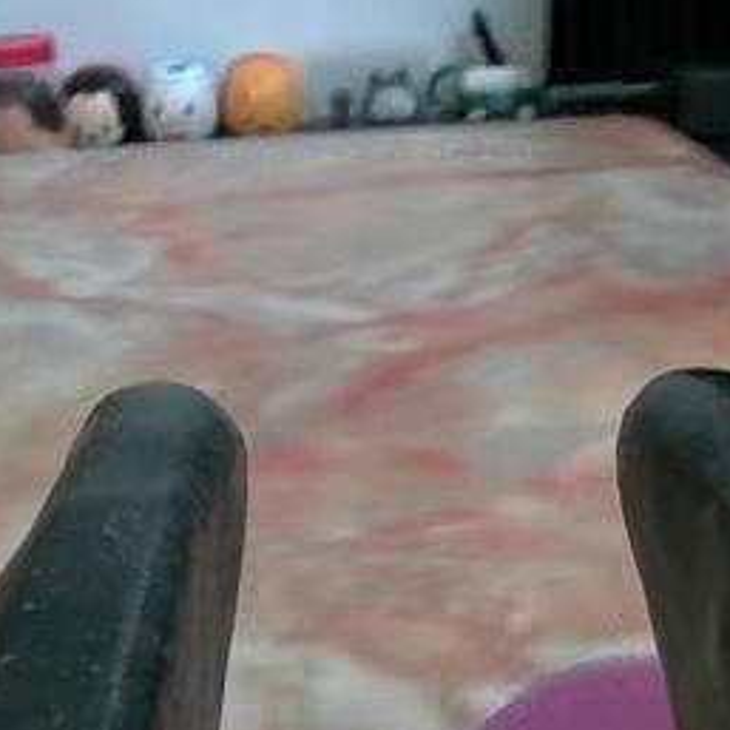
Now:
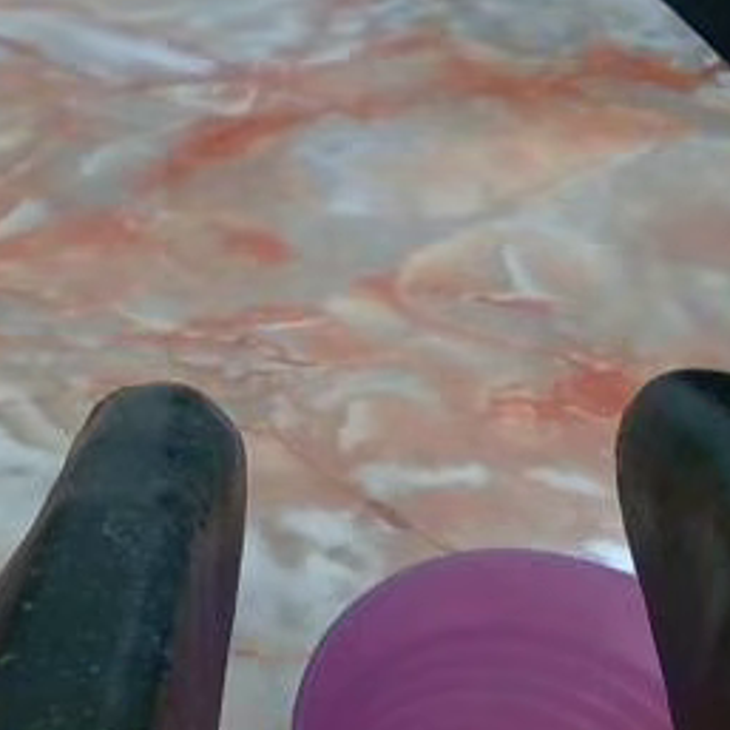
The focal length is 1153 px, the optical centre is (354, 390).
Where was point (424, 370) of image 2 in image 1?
[590, 556]
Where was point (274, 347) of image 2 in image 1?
[446, 546]
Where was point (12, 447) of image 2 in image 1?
hidden
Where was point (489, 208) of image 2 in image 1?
hidden
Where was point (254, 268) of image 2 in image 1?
[425, 479]
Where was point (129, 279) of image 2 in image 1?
[312, 496]
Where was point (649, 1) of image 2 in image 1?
out of view
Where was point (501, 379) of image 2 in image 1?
hidden
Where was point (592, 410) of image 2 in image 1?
out of view
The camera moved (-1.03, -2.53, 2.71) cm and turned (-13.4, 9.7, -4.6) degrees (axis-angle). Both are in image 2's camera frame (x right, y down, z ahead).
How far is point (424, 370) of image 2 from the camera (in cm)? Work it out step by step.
Same point in image 1: (590, 556)
Lens distortion: small
Corrected for the turn = (590, 556) rotated by (13.4, -9.7, 4.6) degrees = (387, 294)
Shift in y = 294 - 370 = -76 px
Pixels from centre = 294 - 390 = -96 px
Depth = (focal length * move down - pixels from centre * move ahead) / shift = (1153 * (-2.53) - (-96) * 2.71) / (-76) = (-2917.09 - (-260.16)) / (-76) = -2656.93 / (-76) = 35.0 cm
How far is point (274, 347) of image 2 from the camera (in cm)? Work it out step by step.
Same point in image 1: (446, 546)
Lens distortion: small
Corrected for the turn = (446, 546) rotated by (13.4, -9.7, 4.6) degrees = (248, 274)
Shift in y = 274 - 347 = -73 px
Pixels from centre = 274 - 390 = -116 px
Depth = (focal length * move down - pixels from centre * move ahead) / shift = (1153 * (-2.53) - (-116) * 2.71) / (-73) = (-2917.09 - (-314.36)) / (-73) = -2602.73 / (-73) = 35.7 cm
